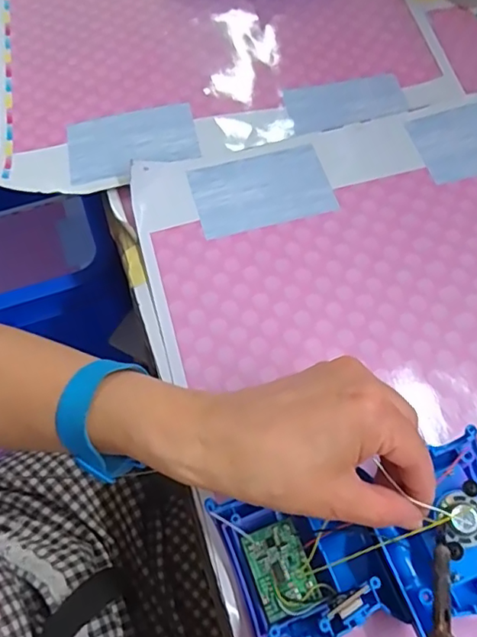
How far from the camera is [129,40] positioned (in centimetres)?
51.0

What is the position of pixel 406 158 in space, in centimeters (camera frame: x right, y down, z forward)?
(14.1, -13.4, 43.4)

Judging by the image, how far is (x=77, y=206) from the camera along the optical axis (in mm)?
983

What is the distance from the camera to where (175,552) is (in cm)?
46.1

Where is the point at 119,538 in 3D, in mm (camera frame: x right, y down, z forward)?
(-101, 186, 464)

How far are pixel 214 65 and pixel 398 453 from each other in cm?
39.8

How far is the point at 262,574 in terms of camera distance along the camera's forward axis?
288mm

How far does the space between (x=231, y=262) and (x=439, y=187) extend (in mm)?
185

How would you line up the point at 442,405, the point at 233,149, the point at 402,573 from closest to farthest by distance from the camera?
the point at 402,573 → the point at 442,405 → the point at 233,149

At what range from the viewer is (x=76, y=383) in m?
0.267

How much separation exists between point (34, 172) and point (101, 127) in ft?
0.226

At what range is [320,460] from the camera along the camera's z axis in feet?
0.769

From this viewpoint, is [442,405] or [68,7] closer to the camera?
[442,405]

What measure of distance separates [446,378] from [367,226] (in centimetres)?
13.0

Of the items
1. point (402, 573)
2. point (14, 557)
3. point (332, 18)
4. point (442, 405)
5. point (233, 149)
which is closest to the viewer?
point (402, 573)

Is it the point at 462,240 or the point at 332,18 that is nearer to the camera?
the point at 462,240

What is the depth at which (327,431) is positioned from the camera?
0.766 ft

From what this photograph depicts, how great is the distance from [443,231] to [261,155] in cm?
16.0

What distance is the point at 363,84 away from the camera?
47.7 cm

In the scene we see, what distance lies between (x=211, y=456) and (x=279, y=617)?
0.342 feet

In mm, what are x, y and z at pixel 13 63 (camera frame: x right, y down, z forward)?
(-214, -243, 501)

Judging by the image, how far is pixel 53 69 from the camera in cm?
49.9

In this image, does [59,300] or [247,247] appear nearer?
[247,247]
